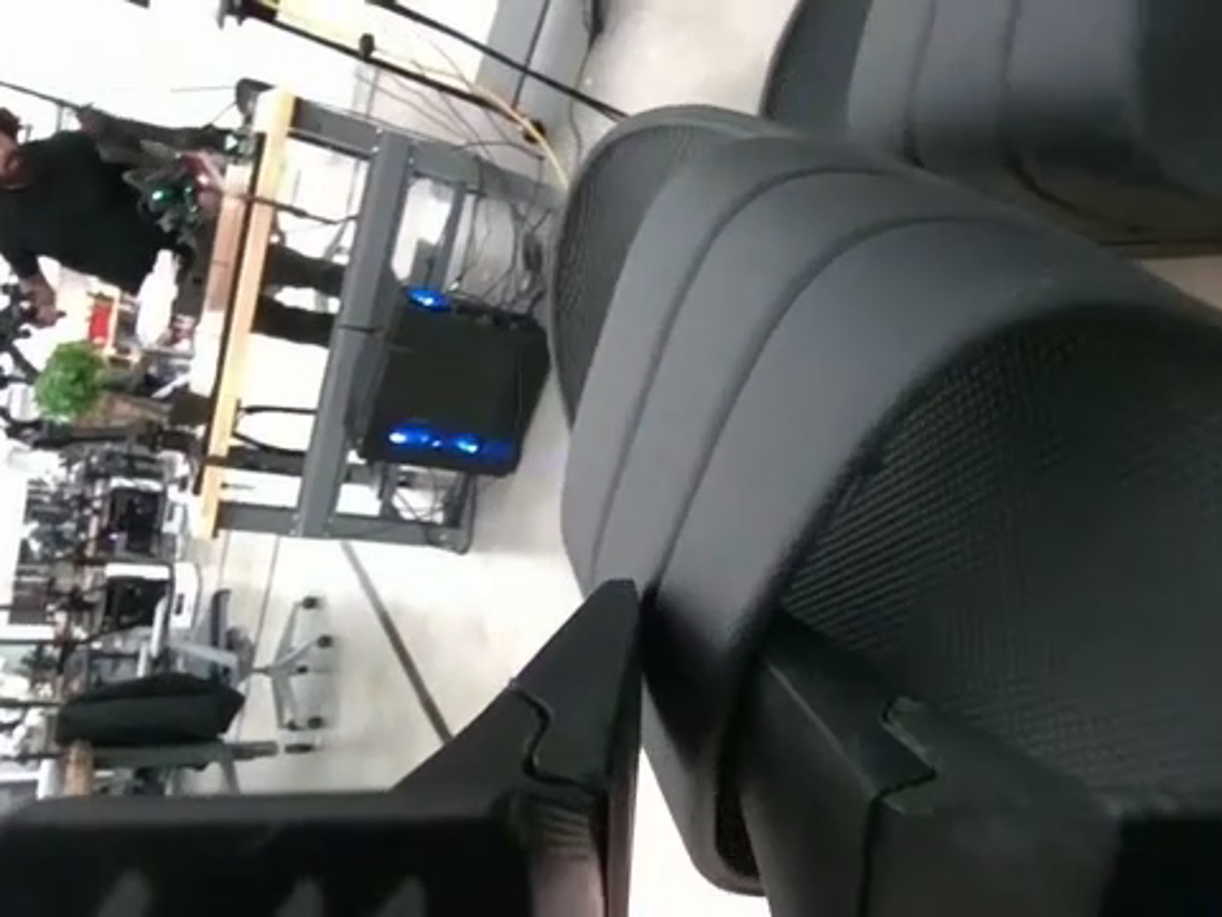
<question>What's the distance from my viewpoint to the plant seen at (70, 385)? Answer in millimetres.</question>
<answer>2114 millimetres</answer>
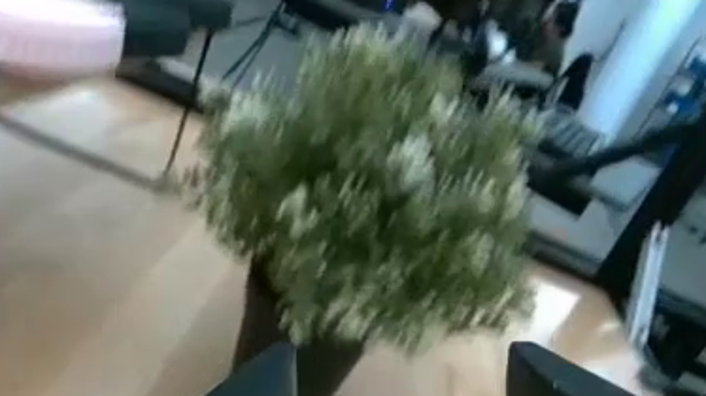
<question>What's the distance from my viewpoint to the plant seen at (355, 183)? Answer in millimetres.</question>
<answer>297 millimetres</answer>
